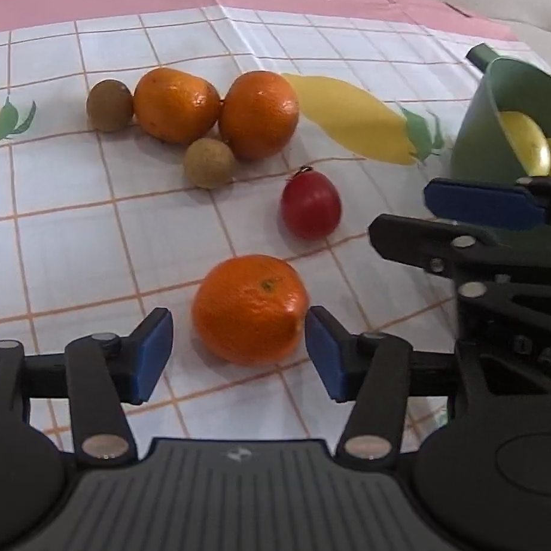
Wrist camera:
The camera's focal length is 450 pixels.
1. Is the red fruit at pixel 310,204 thinner than 59 millimeters across?
1. No
2. Yes
2
2. The red fruit at pixel 310,204 is the goal: which vertical direction on screen gets the orange at pixel 250,304 there?
1. up
2. down
1
